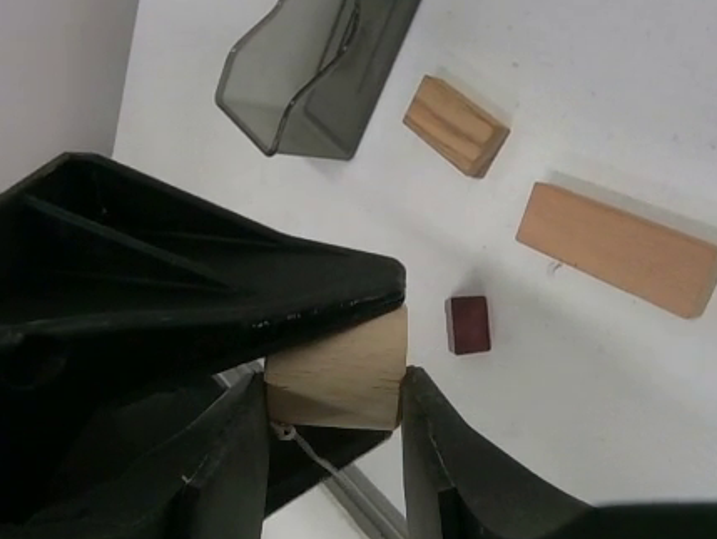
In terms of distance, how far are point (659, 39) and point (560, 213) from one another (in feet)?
0.271

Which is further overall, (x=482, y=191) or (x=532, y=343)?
(x=482, y=191)

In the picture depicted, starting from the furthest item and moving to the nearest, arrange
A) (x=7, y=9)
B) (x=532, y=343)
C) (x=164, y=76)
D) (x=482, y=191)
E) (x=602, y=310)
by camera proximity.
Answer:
(x=7, y=9) → (x=164, y=76) → (x=482, y=191) → (x=532, y=343) → (x=602, y=310)

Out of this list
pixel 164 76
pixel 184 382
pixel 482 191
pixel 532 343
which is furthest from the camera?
pixel 164 76

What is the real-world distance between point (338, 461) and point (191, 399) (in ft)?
0.142

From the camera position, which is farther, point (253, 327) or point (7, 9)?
point (7, 9)

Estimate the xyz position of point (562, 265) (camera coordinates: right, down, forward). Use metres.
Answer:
(0.098, -0.002, 0.316)

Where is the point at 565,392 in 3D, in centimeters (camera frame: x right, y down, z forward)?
(9.9, 5.9, 31.3)

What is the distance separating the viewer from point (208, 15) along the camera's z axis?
0.569 metres

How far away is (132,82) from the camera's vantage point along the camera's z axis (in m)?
0.688

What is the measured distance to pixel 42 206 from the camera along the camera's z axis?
0.131 meters

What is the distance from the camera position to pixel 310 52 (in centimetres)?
44.5

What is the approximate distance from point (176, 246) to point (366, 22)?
0.308 metres

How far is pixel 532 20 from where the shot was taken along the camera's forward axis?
328 millimetres

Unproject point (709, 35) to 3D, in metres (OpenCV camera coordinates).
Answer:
(0.141, -0.093, 0.266)

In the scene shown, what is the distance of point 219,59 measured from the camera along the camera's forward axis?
1.816 ft

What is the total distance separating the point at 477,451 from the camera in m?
0.094

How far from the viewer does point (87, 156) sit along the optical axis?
0.484ft

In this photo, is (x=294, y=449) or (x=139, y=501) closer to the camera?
(x=139, y=501)

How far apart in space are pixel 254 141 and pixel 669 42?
225 mm

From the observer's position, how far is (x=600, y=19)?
301mm

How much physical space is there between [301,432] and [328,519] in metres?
0.315

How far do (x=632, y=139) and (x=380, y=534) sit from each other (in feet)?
0.909
